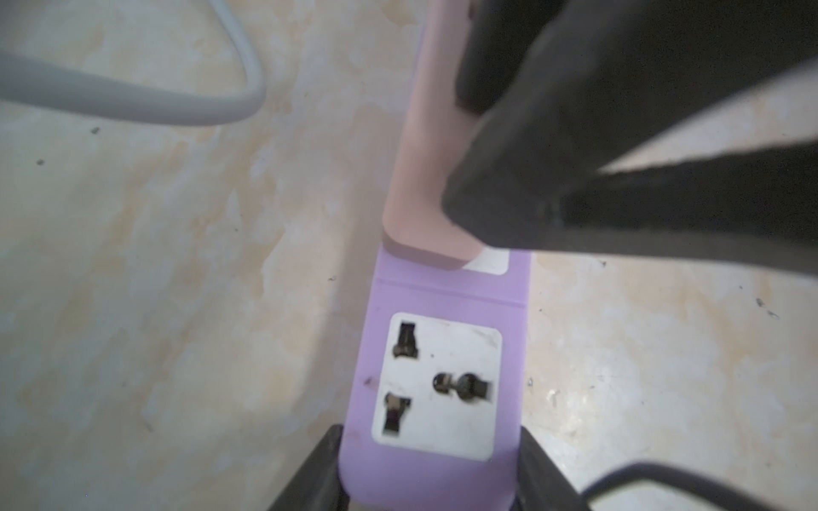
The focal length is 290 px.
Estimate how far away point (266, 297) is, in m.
0.106
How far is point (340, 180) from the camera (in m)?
0.119
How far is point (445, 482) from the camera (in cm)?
6.8
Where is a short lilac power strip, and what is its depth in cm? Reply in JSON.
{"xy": [450, 465], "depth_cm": 6.9}
